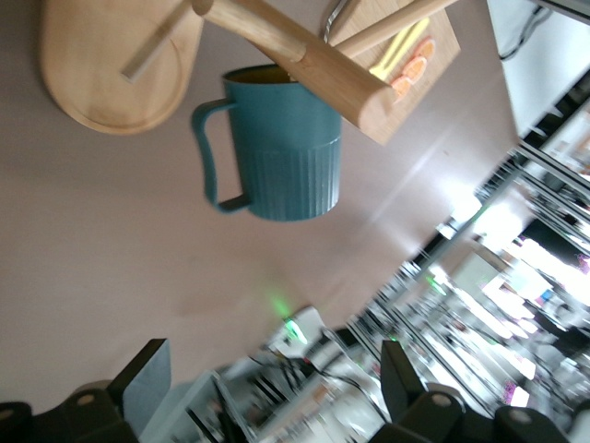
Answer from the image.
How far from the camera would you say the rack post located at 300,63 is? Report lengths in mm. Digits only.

185

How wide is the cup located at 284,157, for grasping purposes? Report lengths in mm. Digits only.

96

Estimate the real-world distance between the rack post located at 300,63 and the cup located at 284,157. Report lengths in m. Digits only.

0.060

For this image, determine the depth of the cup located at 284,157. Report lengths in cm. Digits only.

22.7

